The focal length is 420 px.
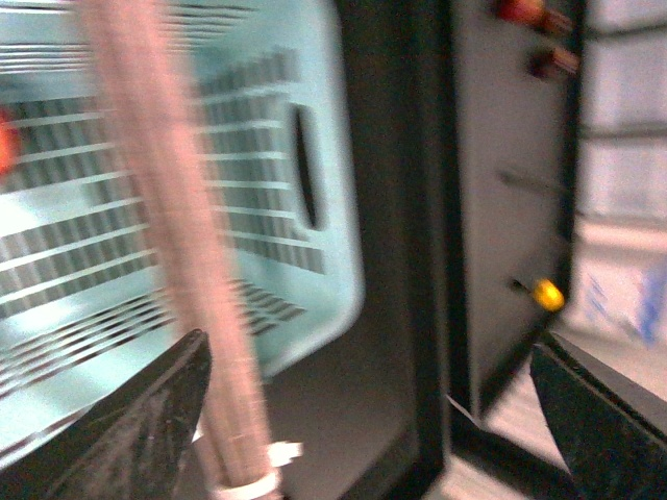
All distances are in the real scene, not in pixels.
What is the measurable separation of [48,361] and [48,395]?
0.046 m

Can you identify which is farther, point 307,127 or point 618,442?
point 307,127

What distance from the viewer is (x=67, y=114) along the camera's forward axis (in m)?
0.357

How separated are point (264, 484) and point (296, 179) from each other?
253 mm

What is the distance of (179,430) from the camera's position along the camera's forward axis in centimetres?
8.6

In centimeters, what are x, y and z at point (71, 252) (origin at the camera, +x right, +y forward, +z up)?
(-23.8, 37.6, 0.3)

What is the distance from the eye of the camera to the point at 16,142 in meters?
0.334

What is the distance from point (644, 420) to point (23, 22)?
33.2 centimetres

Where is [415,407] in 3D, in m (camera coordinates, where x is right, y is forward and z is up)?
(0.176, 0.890, -0.327)

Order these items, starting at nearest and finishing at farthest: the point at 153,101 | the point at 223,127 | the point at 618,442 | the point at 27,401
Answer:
the point at 618,442, the point at 153,101, the point at 27,401, the point at 223,127

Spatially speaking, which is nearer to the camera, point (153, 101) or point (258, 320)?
point (153, 101)

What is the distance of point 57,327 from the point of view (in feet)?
1.201

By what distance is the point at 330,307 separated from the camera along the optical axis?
0.379m

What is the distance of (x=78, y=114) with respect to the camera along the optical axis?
363mm

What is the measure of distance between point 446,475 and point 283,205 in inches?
30.99

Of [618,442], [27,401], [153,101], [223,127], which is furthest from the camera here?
[223,127]

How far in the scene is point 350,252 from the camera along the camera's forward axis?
1.215 feet

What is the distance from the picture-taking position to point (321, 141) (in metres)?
0.333

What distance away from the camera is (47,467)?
6.2 cm

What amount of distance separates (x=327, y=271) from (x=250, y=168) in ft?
0.396

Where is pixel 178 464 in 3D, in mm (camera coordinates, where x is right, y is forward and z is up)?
(-33, 87, -44)

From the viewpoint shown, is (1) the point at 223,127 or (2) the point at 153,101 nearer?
(2) the point at 153,101

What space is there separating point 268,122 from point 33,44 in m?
0.169
